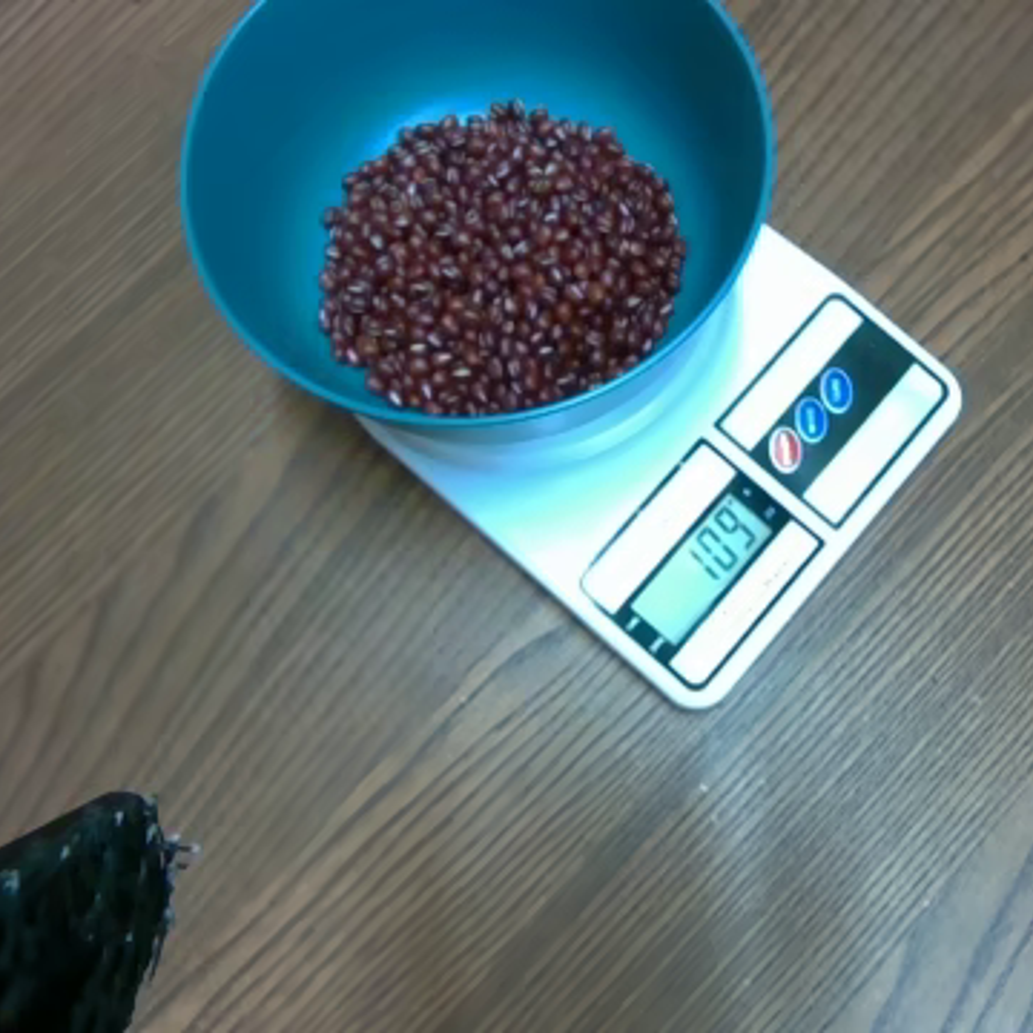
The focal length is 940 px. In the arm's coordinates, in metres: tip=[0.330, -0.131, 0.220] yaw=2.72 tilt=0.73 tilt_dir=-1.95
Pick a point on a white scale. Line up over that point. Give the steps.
White scale: pixel (684, 512)
Going straight down, the gripper lands at: (644, 803)
Gap right in the image ≈ 0.013 m
Gap up in the image ≈ 0.095 m
Image right, in the arm's axes = (cos(yaw), sin(yaw)) = (cos(2.72), sin(2.72)) = (-0.912, 0.409)
Image up, in the arm's axes = (-sin(yaw), cos(yaw)) = (-0.409, -0.912)
Move = gap right × image right + gap up × image up = 0.013 × (-0.912, 0.409) + 0.095 × (-0.409, -0.912) = (-0.051, -0.081) m
Target = tip + move = (0.330, -0.131) + (-0.051, -0.081) = (0.279, -0.212) m
Length of the move = √((-0.051)² + (-0.081)²) = 0.096 m
Lined up before the move (within 0.02 m)? 0.096 ≥ 0.02, so no
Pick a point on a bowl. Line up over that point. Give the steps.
Bowl: pixel (334, 73)
Going straight down, the gripper lands at: (644, 803)
Gap right in the image ≈ -0.100 m
Gap up in the image ≈ 0.228 m
Image right, in the arm's axes = (cos(yaw), sin(yaw)) = (cos(2.72), sin(2.72)) = (-0.912, 0.409)
Image up, in the arm's axes = (-sin(yaw), cos(yaw)) = (-0.409, -0.912)
Move = gap right × image right + gap up × image up = -0.100 × (-0.912, 0.409) + 0.228 × (-0.409, -0.912) = (-0.002, -0.249) m
Target = tip + move = (0.330, -0.131) + (-0.002, -0.249) = (0.328, -0.380) m
Length of the move = √((-0.002)² + (-0.249)²) = 0.249 m
Lined up before the move (within 0.02 m)? 0.249 ≥ 0.02, so no
